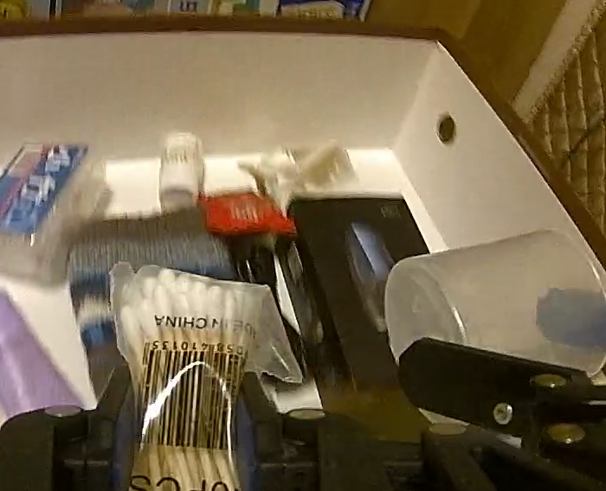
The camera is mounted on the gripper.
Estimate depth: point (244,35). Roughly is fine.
372 millimeters
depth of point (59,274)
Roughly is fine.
338 millimeters
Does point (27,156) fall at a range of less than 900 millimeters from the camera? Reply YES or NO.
YES
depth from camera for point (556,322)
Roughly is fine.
180 millimeters
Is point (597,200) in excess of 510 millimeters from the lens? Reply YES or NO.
YES
